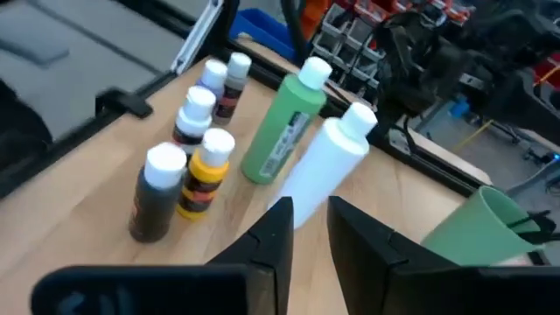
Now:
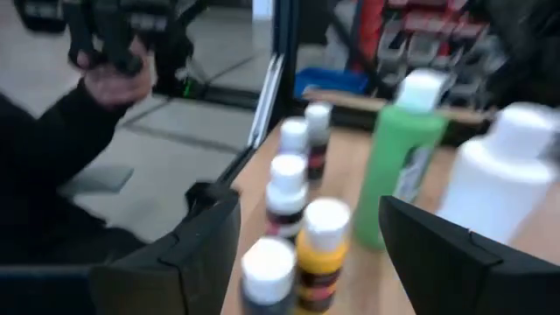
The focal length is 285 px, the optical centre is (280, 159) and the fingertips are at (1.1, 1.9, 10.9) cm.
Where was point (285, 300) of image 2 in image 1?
[172, 191]
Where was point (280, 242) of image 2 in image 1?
[179, 149]
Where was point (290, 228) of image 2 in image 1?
[190, 147]
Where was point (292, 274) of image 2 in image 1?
[182, 172]
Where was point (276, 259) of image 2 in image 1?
[172, 157]
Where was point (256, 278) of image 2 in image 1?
[153, 166]
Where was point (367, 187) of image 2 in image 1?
[260, 133]
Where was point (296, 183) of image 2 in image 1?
[204, 113]
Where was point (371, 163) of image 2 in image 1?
[267, 115]
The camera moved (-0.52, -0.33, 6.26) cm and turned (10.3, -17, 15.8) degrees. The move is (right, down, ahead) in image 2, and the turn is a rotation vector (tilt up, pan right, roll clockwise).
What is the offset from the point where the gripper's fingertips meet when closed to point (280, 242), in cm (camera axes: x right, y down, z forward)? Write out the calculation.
Match in image 1: (179, 149)
Lens distortion: small
Corrected for the turn = (179, 149) rotated by (-10.3, 17, -15.8) degrees = (274, 215)
Disparity in y = 215 - 242 = -27 px
Pixels from centre = 215 - 159 = 56 px
Depth = (focal length * move down - pixels from centre * move ahead) / disparity = (285 * (-0.33) - 56 * 6.26) / (-27) = (-94.05 - 350.56) / (-27) = -444.61 / (-27) = 16.5 cm
Right of the camera = (x - centre x) * depth / focal length = (280 - 280) * 16.5 / 285 = 0.0 cm
Down from the camera = (y - centre y) * depth / focal length = (242 - 159) * 16.5 / 285 = 4.8 cm
From the fingertips = (right, down, depth) - fingertips = (0.0, 4.8, 16.5) - (1.1, 1.9, 10.9) = (-1.1, 2.9, 5.6) cm
Between the fingers? no
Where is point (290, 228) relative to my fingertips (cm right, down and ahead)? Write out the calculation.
Match in image 1: (190, 147)
Lens distortion: small
Corrected for the turn = (190, 147) rotated by (-10.3, 17, -15.8) degrees = (283, 210)
Disparity in y = 210 - 228 = -18 px
Pixels from centre = 210 - 159 = 51 px
Depth = (focal length * move down - pixels from centre * move ahead) / disparity = (285 * (-0.33) - 51 * 6.26) / (-18) = (-94.05 - 319.26) / (-18) = -413.31 / (-18) = 23.0 cm
Right of the camera = (x - centre x) * depth / focal length = (290 - 280) * 23.0 / 285 = 0.8 cm
Down from the camera = (y - centre y) * depth / focal length = (228 - 159) * 23.0 / 285 = 5.6 cm
From the fingertips = (right, down, depth) - fingertips = (0.8, 5.6, 23.0) - (1.1, 1.9, 10.9) = (-0.3, 3.7, 12.1) cm
Between the fingers? no
